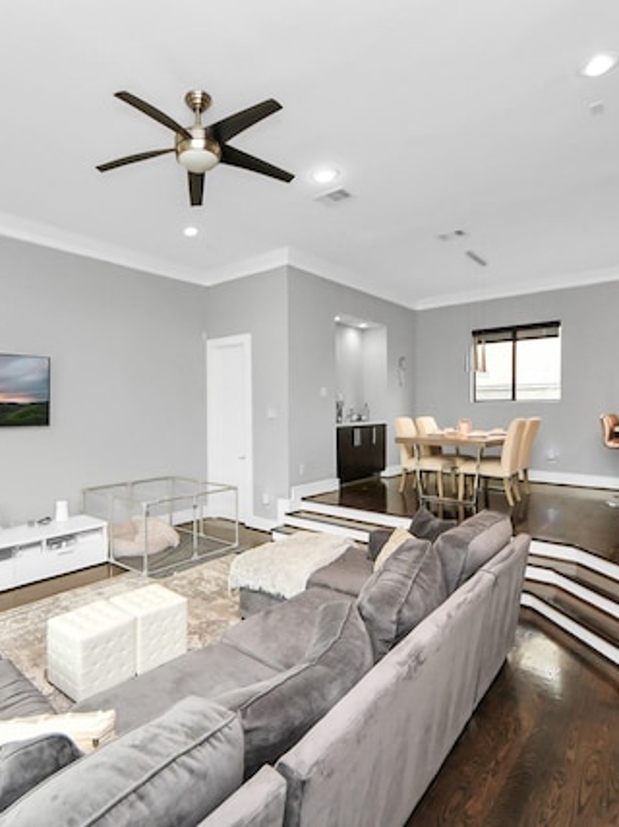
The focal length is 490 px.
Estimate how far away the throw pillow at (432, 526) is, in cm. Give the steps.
Edge pixels: (417, 511), (454, 526)
Actual span: about 25.7 cm
Span in the image = sqrt((454 - 417)^2 + (526 - 511)^2) = 40 px
Depth = focal length * actual span / span in the image = 490 * 25.7 / 40 = 314.8 cm
